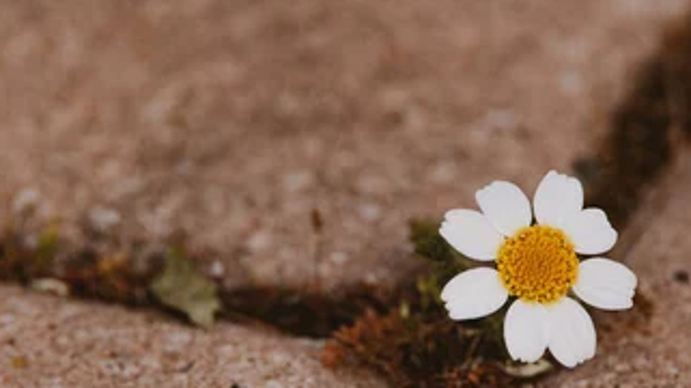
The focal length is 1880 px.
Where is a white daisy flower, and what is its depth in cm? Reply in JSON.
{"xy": [537, 268], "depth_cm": 22.2}
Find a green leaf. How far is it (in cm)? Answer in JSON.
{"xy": [186, 289], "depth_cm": 23.7}
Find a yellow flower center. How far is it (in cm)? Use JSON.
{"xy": [537, 264], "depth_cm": 22.2}
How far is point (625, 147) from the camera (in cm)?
25.8
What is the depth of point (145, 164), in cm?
25.6
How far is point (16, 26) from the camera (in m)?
0.272
